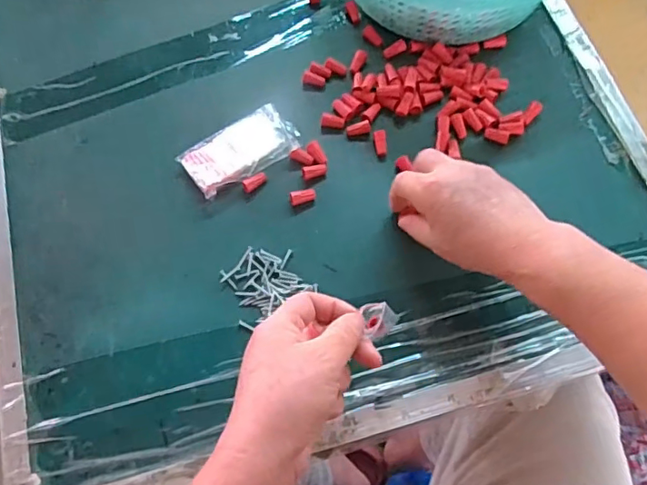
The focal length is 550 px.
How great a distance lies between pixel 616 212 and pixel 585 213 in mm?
25

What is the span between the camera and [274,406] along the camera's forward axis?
0.298 meters

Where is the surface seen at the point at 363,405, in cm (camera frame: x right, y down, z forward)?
(3.1, 12.8, 43.0)

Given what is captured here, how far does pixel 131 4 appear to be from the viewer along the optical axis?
1.914ft

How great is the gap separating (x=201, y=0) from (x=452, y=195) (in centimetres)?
37.1

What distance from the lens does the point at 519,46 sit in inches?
22.07

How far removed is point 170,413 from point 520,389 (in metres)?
0.279

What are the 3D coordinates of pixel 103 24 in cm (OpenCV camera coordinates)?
(-23.3, -23.0, 57.3)

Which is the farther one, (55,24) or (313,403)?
(55,24)

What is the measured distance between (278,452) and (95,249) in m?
0.280

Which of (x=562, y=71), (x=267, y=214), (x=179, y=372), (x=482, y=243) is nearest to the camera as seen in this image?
(x=482, y=243)

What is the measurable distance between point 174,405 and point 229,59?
0.342 m

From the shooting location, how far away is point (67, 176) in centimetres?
50.3

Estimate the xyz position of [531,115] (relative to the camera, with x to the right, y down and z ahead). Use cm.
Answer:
(19.6, -12.0, 52.5)

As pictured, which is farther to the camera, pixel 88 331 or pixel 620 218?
pixel 620 218

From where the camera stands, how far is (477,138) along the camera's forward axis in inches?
20.66

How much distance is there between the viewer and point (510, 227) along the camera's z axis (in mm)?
378

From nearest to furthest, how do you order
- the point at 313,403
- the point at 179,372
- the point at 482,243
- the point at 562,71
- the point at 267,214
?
the point at 313,403
the point at 482,243
the point at 179,372
the point at 267,214
the point at 562,71

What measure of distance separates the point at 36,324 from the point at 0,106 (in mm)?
233

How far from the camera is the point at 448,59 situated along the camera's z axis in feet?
1.796

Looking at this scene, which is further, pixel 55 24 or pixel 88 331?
pixel 55 24

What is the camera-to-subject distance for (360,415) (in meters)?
0.429

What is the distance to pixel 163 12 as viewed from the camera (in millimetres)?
580
